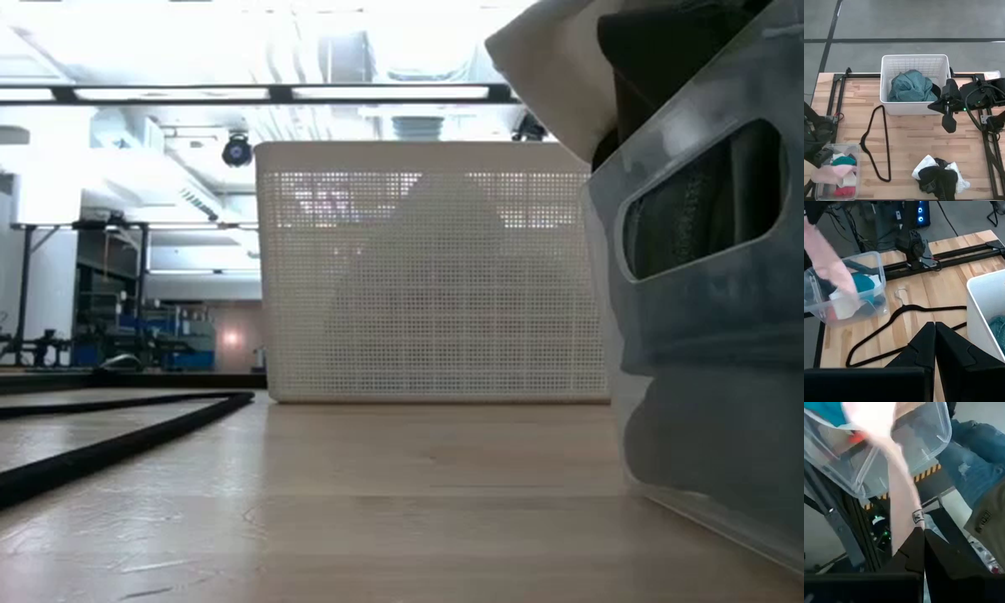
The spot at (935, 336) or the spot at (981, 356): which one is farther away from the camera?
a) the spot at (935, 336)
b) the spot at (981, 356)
a

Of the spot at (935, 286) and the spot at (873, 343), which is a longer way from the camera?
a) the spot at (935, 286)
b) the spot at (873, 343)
a

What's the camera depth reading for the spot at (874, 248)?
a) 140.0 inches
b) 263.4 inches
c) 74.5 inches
c

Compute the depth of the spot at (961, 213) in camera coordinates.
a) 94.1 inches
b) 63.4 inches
a

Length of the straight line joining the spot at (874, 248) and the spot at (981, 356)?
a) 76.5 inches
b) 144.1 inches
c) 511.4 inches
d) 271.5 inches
a

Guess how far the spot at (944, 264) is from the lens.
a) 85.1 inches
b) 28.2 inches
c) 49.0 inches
b

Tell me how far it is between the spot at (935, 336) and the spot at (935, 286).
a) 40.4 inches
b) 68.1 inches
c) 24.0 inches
c

